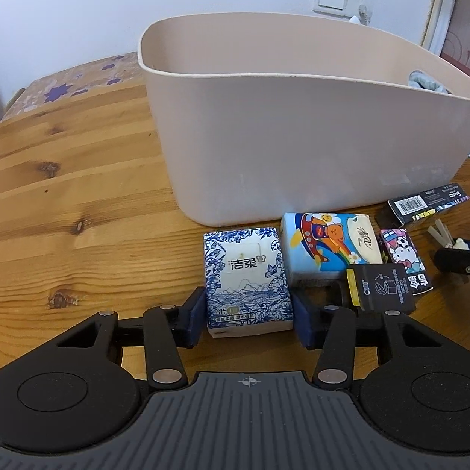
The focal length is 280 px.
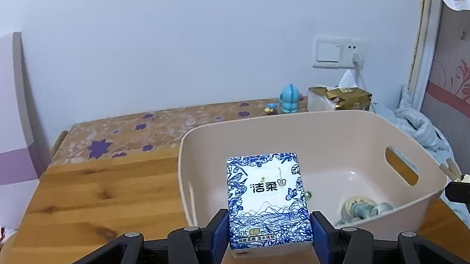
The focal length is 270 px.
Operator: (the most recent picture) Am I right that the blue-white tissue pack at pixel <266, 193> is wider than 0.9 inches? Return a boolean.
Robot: True
